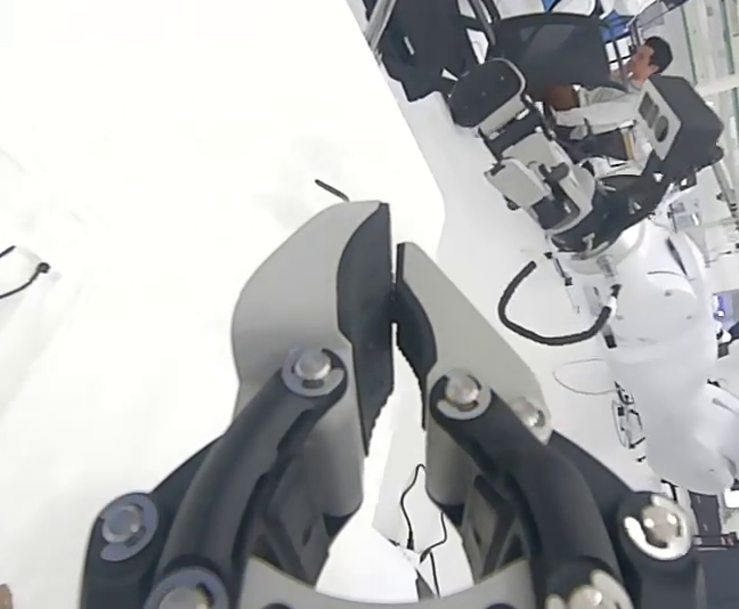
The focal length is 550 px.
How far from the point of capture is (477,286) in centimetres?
286.9

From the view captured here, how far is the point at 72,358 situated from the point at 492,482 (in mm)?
238

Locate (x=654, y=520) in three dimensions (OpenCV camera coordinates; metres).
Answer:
(0.038, 0.029, 0.074)

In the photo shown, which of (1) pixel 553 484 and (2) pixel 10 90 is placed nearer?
(1) pixel 553 484

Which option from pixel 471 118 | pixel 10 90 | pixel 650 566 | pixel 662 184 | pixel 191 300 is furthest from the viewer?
pixel 471 118

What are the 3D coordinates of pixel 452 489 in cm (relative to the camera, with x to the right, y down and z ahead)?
(1.4, 3.0, 9.3)

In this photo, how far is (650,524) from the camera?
7.4cm

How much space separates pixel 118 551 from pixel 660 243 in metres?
0.480

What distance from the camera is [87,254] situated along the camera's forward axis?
27.2 centimetres

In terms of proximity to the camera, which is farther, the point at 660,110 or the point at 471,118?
the point at 471,118

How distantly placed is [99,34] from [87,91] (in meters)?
0.039

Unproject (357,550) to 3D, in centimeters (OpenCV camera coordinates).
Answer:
(-0.9, 18.7, 43.4)

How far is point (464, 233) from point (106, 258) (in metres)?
2.659

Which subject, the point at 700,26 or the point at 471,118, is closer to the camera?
the point at 471,118

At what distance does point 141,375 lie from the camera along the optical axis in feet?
0.957

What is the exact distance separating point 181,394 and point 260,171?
6.86 inches

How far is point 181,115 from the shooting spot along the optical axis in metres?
0.338

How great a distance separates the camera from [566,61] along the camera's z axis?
3.929 ft

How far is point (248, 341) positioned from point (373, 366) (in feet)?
0.095

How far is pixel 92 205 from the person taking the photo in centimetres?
27.7

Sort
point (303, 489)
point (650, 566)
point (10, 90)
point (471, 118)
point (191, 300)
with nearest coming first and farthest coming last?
point (650, 566), point (303, 489), point (10, 90), point (191, 300), point (471, 118)

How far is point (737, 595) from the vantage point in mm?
4480

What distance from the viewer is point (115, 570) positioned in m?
0.072
